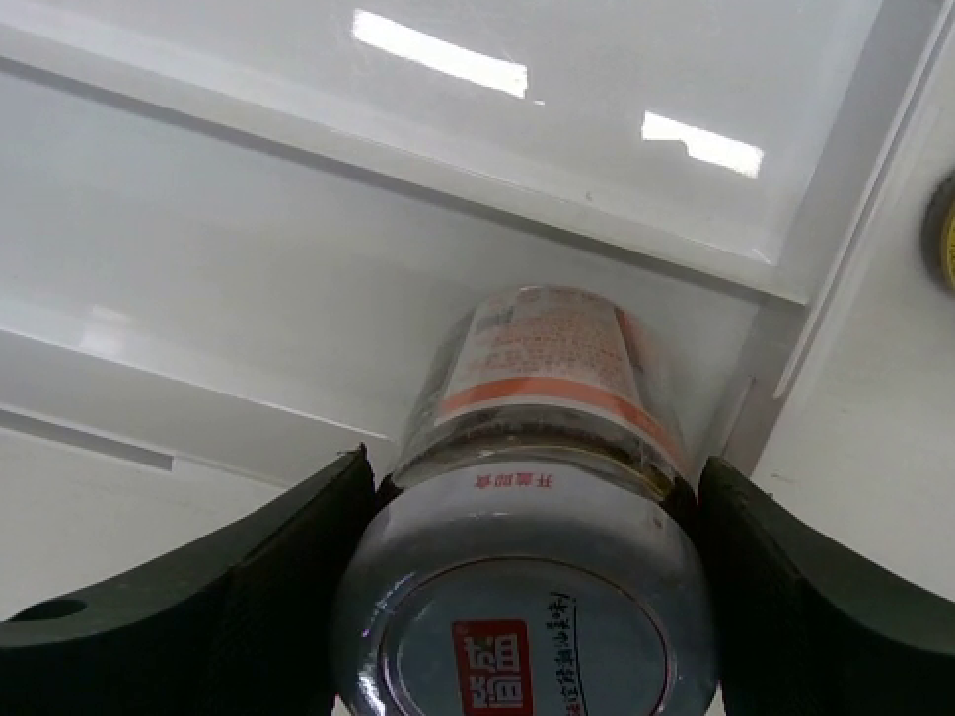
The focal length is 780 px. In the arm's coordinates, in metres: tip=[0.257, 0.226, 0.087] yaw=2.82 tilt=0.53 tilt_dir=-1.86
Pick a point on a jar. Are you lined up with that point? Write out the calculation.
Jar: at (521, 624)
Spot straight below the gripper: (536, 474)
Gap right in the picture ≈ 0.001 m
Gap up in the picture ≈ 0.003 m
Picture right, in the arm's axes = (cos(yaw), sin(yaw)) = (cos(2.82), sin(2.82)) = (-0.949, 0.316)
Picture up, in the arm's axes = (-sin(yaw), cos(yaw)) = (-0.316, -0.949)
Move = gap right × picture right + gap up × picture up = 0.001 × (-0.949, 0.316) + 0.003 × (-0.316, -0.949) = (-0.002, -0.003) m
New position = tip + move = (0.257, 0.226) + (-0.002, -0.003) = (0.255, 0.223) m
Distance to move = √((-0.002)² + (-0.003)²) = 0.004 m
Lined up (within 0.02 m)? 0.004 < 0.02, so yes
